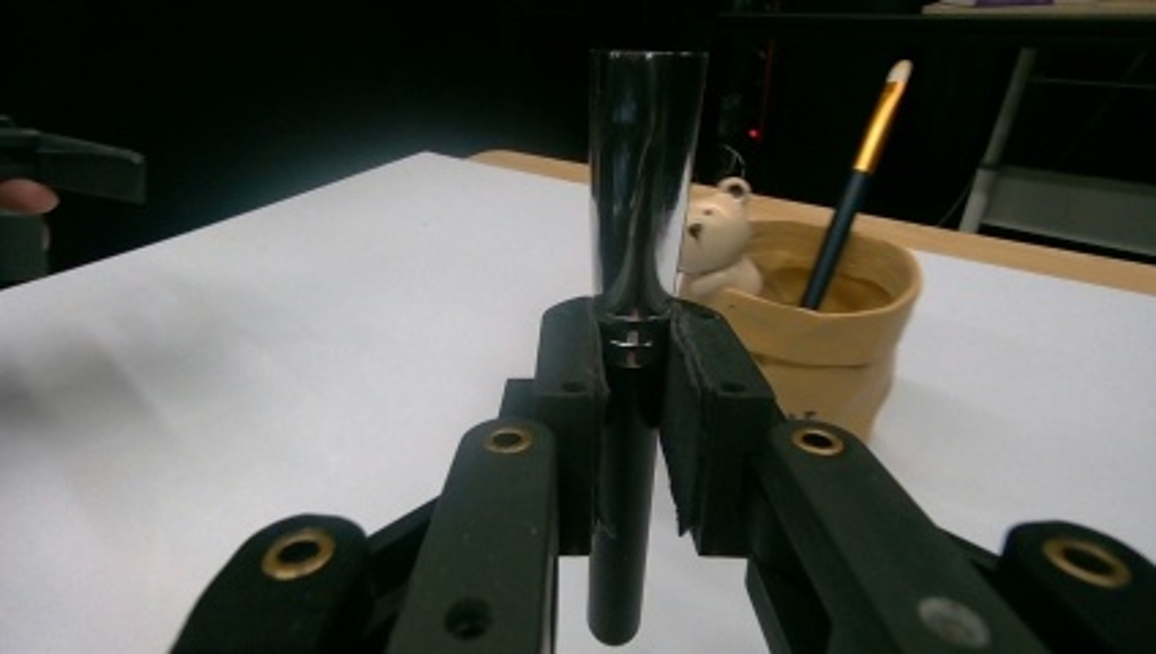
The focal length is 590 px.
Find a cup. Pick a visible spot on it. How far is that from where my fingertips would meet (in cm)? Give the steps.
Where the fingertips would meet: pixel (623, 361), depth: about 11.2 cm
Cup: pixel (822, 350), depth: about 17.8 cm
Ahead = object depth - fingertip depth = 17.8 - 11.2 = 6.6 cm
Right of the fingertips: about 6.5 cm
Down from the fingertips: about 0.1 cm
Straight-line distance = sqrt(ahead^2 + right^2 + down^2) = sqrt(6.6^2 + 6.5^2 + 0.1^2) = 9.3 cm
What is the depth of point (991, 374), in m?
0.264
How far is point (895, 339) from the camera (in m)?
0.182
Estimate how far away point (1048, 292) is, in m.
0.321
